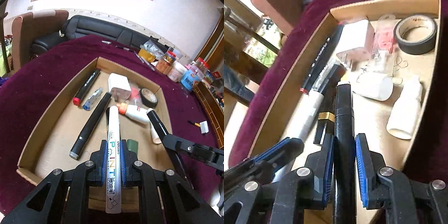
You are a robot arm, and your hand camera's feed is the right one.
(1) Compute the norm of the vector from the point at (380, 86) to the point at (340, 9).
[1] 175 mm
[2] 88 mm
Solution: 1
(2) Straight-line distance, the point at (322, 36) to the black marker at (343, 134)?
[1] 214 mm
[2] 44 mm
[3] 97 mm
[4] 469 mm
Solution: 1
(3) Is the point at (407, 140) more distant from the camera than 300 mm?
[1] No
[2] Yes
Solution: 1
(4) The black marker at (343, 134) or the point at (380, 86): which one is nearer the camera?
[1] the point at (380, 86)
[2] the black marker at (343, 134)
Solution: 2
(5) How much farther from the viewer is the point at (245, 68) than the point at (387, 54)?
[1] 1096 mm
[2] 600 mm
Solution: 2
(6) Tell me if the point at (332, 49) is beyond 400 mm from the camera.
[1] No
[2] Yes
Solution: 1
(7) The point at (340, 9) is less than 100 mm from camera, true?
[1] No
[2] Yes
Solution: 1
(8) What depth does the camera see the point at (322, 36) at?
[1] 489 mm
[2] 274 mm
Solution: 2
